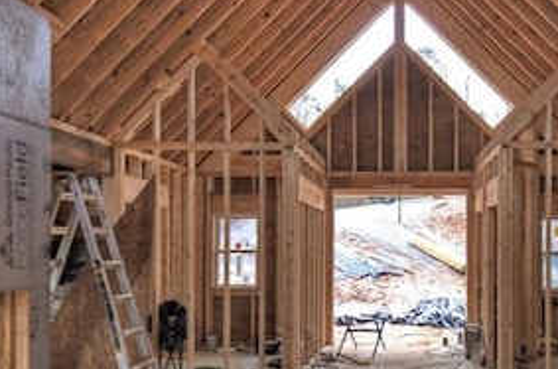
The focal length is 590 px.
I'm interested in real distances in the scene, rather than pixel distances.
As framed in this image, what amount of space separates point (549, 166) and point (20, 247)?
5398 mm

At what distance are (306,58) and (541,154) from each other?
3.85 m

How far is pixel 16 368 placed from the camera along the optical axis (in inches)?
188

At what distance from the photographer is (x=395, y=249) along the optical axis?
19.4 metres

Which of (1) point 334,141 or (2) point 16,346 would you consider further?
(1) point 334,141

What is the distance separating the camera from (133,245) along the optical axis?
7.46 m

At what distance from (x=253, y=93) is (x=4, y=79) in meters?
3.20

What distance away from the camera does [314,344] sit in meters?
8.66

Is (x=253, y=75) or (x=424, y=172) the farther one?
(x=424, y=172)

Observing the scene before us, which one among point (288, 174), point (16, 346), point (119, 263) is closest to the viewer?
point (16, 346)

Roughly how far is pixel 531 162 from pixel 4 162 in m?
5.73

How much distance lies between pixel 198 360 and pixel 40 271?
4.37m

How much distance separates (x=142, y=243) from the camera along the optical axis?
7.43 meters

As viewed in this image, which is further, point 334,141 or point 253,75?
point 334,141

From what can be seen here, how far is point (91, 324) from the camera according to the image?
23.4 ft

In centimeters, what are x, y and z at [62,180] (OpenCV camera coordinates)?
(-205, -1, 626)

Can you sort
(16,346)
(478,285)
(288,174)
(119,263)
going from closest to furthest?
(16,346), (119,263), (288,174), (478,285)

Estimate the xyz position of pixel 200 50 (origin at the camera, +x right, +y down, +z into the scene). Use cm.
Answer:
(-84, -153, 723)

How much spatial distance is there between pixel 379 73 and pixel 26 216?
6520 millimetres

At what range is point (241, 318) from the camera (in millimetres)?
10064

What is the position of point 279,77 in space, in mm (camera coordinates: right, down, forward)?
(63, -1503, 8701)

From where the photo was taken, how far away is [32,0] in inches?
195

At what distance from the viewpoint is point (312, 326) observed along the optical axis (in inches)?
336
